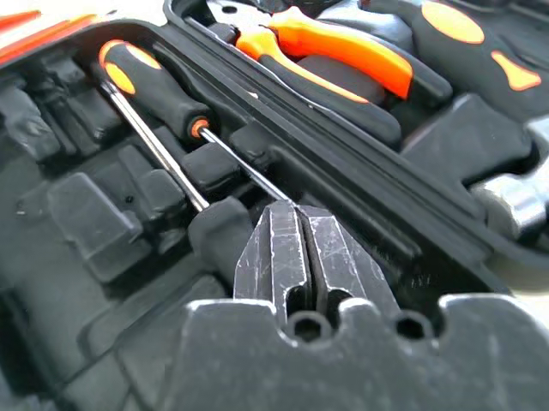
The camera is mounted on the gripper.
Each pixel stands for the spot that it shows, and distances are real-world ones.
As the crow flies, the spot at column 115, row 394 to the spot at column 470, row 137 is 15.6 centimeters.
The image puts the spot at column 80, row 229 at a depth of 12.4 centimeters.
The spot at column 239, row 51 is at a depth of 16.0 centimeters.
In this photo, of the spot at column 470, row 137 and the spot at column 115, row 394, the one closer to the camera is the spot at column 115, row 394.
